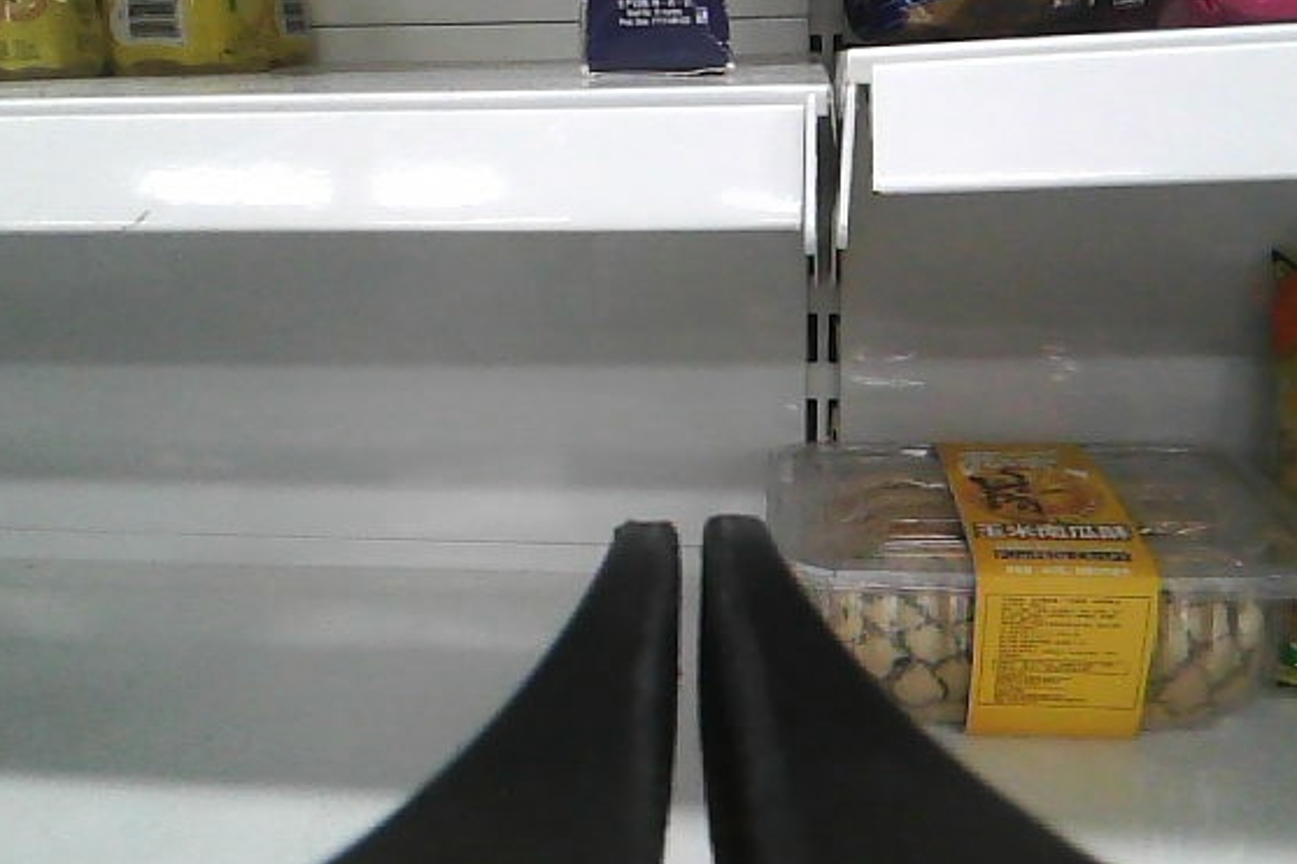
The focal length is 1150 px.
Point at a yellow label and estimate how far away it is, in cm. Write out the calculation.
Pixel: (1065, 564)
Endpoints: (977, 596), (1158, 577)
Span in the image = √((1158 - 977)² + (596 - 577)²) = 182 px
True span ≈ 7.0 cm
Depth = focal length · true span / span in the image = 1150 · 7.0 / 182 = 44.2 cm
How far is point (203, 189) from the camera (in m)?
0.272
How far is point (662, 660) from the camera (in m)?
0.088
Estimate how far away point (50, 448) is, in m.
0.695
